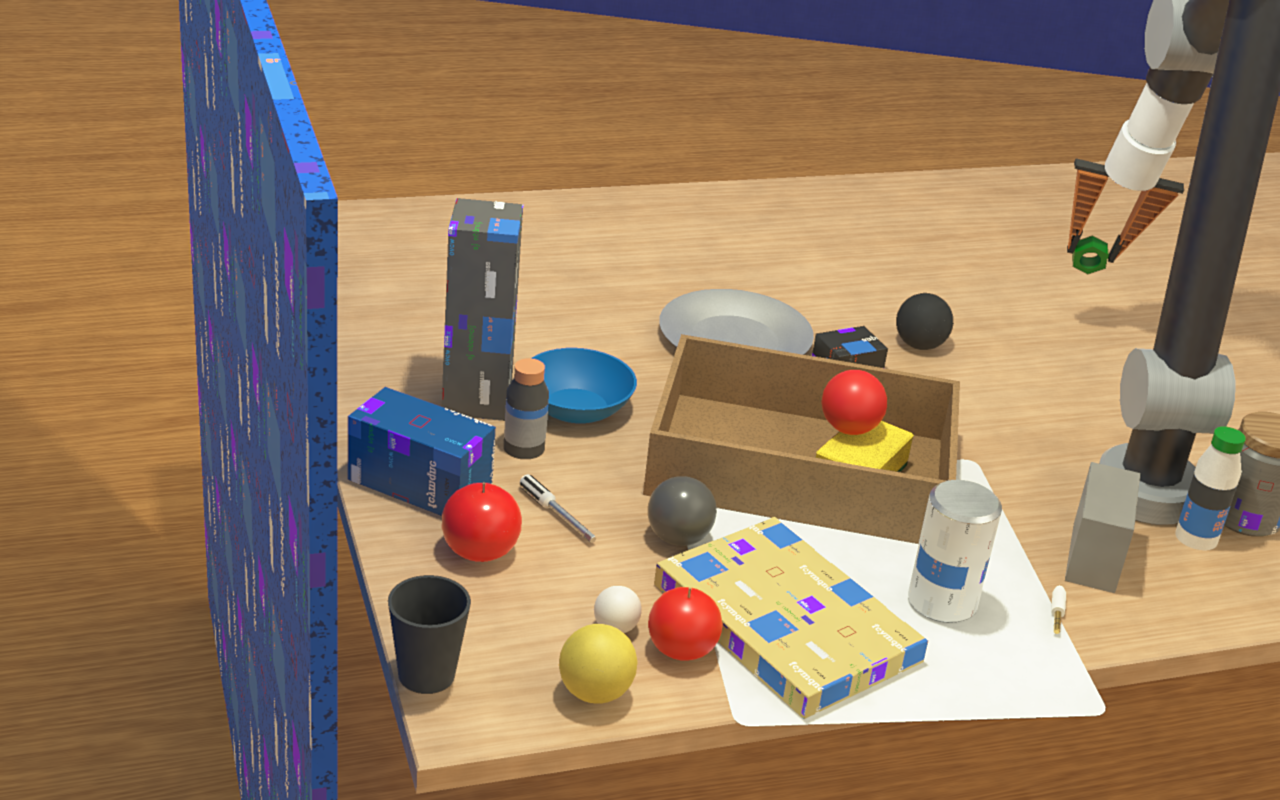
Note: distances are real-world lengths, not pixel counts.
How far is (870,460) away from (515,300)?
1.306 feet

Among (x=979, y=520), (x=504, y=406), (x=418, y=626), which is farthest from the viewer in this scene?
(x=504, y=406)

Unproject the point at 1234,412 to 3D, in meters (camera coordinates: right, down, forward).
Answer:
(0.678, 0.014, 2.009)

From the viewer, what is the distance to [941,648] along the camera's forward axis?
5.267 feet

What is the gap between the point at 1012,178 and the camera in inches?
98.42

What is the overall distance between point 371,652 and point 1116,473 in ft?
3.803

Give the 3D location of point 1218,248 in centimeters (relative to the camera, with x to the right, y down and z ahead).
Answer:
(55.3, -14.5, 168.4)

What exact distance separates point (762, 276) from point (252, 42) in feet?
3.178

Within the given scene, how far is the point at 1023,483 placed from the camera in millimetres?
1846

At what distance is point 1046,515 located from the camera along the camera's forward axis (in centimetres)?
180.0

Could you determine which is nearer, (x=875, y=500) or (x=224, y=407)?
(x=875, y=500)

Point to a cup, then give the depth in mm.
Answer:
(428, 645), 1453 mm

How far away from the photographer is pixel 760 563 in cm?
164.3

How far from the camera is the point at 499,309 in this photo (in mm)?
1782

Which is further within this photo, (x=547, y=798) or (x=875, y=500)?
(x=547, y=798)

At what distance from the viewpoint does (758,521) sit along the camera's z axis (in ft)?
5.725

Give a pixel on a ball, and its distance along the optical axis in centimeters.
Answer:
[854, 402], 177.1 centimeters

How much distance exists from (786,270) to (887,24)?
2618 millimetres

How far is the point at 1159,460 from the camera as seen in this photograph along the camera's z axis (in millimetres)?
1786
